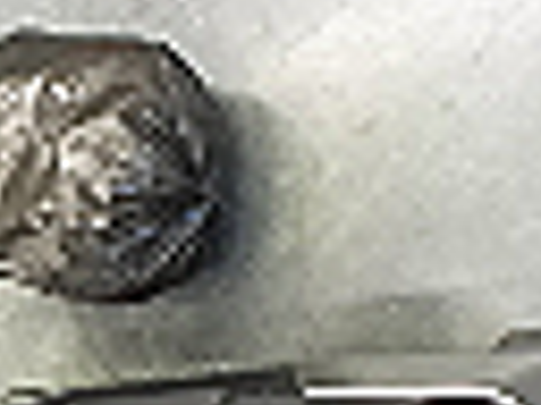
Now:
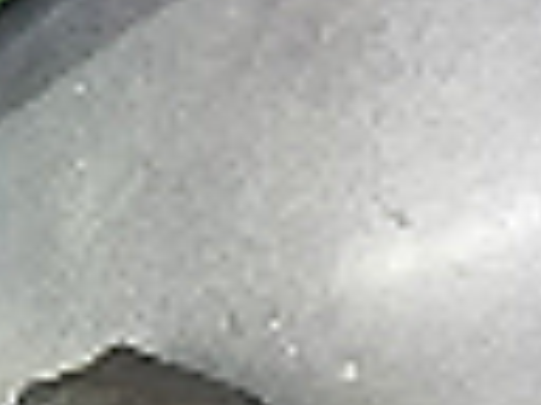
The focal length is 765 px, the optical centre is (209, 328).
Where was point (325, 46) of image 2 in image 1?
out of view
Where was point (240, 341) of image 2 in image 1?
[147, 20]
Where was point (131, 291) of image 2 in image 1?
out of view
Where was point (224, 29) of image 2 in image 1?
out of view
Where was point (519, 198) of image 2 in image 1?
out of view
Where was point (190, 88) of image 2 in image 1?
out of view
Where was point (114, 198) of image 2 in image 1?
out of view
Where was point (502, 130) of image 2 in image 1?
out of view
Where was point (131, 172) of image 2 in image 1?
out of view
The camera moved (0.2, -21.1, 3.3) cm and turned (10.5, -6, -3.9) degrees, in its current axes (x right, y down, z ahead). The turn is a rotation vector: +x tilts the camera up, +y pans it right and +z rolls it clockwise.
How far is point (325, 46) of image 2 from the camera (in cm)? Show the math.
Match in image 1: out of view, so can't triangulate
Depth by eye: about 91.2 cm
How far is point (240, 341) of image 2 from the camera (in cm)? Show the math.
Match in image 1: (147, 20)
Lens distortion: small
Corrected for the turn = (147, 20) rotated by (-10.5, 6, 3.9) degrees = (244, 173)
Disparity in y = 173 - 341 = -168 px
Pixels from centre = 173 - 328 = -155 px
Depth = (focal length * move down - pixels from centre * move ahead) / disparity = (765 * (-21.1) - (-155) * 3.3) / (-168) = (-16141.5 - (-511.5)) / (-168) = -15630 / (-168) = 93.0 cm
